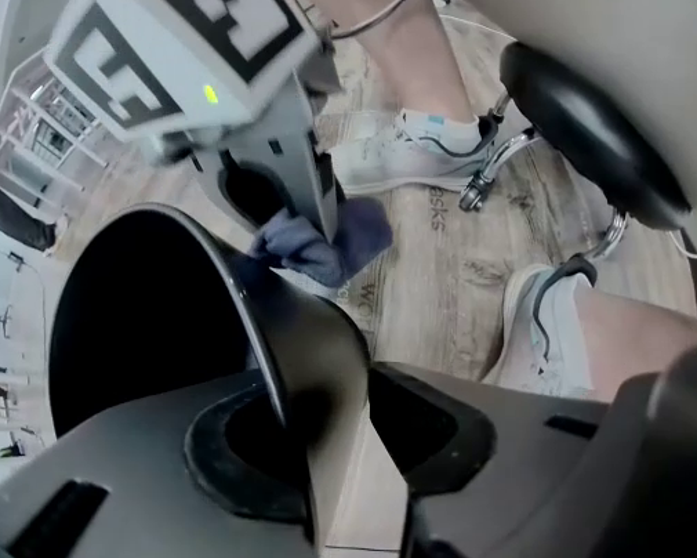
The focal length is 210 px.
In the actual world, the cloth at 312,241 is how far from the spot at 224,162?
7.6cm
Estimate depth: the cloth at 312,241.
12.9cm
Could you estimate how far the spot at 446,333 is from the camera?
27.8cm
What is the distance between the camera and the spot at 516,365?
19.0cm
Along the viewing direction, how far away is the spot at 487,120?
22.5cm
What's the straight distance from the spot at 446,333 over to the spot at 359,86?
64.1cm
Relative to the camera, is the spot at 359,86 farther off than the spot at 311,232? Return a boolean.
True
